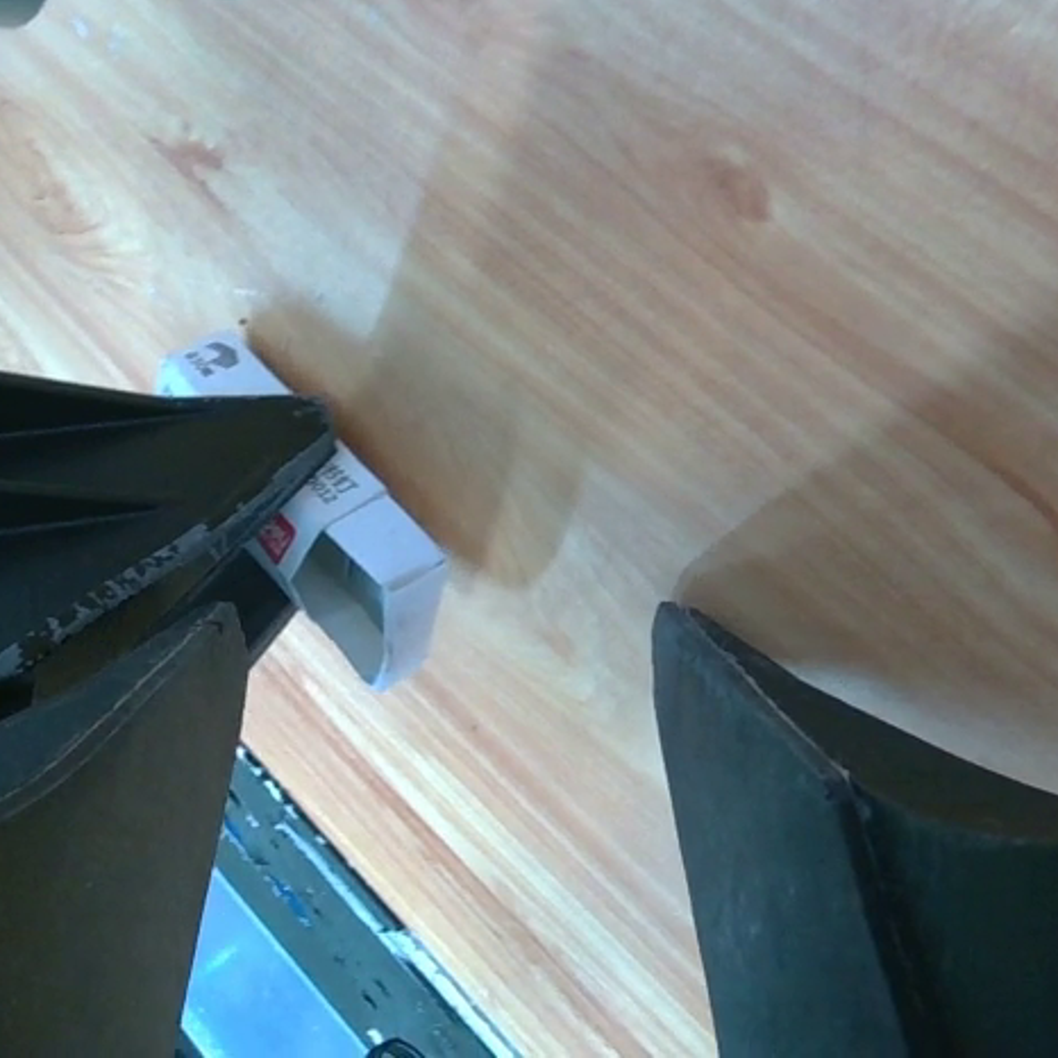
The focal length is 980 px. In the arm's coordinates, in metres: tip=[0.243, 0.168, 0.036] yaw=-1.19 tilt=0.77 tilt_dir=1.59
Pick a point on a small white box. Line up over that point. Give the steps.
Small white box: pixel (343, 548)
Going straight down, the gripper lands at: (529, 539)
Offset right in the picture ≈ -0.024 m
Offset up in the picture ≈ -0.002 m
Picture right, in the arm's axes = (cos(yaw), sin(yaw)) = (cos(-1.19), sin(-1.19)) = (0.372, -0.928)
Picture up, in the arm's axes = (-sin(yaw), cos(yaw)) = (0.928, 0.372)
Move = offset right · picture right + offset up · picture up = -0.024 · (0.372, -0.928) + (-0.002) · (0.928, 0.372) = (-0.011, 0.022) m
Goal = tip + move = (0.243, 0.168) + (-0.011, 0.022) = (0.232, 0.190) m
Length of the move = √((-0.011)² + 0.022²) = 0.025 m
Lined up before the move (within 0.02 m)? 0.025 ≥ 0.02, so no
